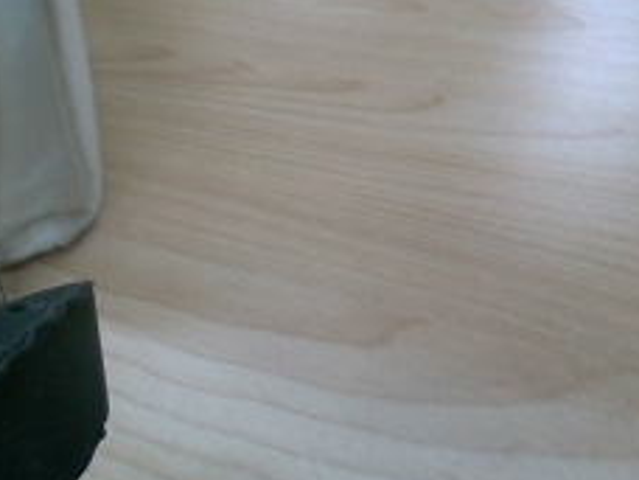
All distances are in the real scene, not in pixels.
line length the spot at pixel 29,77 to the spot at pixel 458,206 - 133 millimeters
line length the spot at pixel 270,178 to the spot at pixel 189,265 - 43 millimeters
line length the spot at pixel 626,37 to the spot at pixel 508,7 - 51 millimeters
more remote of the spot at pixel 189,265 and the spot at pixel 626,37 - the spot at pixel 626,37
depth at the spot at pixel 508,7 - 265 millimeters
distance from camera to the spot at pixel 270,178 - 216 millimeters
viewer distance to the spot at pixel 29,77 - 174 millimeters
